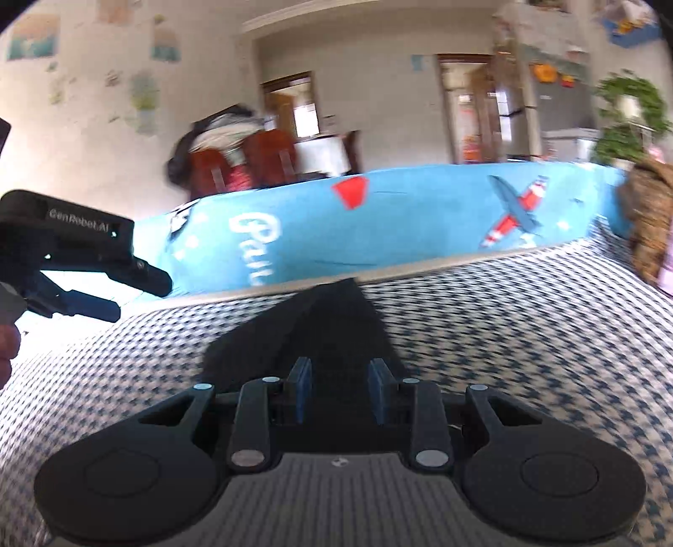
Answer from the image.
Input: For this image, determine the depth of the spot at pixel (x=347, y=207).
Output: 543 mm
Input: 2000 mm: is the spot at pixel (x=388, y=160) farther than that from the camera? True or false?
Output: true
Input: Work out how far the spot at pixel (x=466, y=267) is from the camera's viewpoint.
Output: 518 mm
Input: Distance of the spot at pixel (x=406, y=45) from the lens?
Output: 3162 mm
Input: What is the depth value of the spot at pixel (x=338, y=122)?
Output: 3846 mm
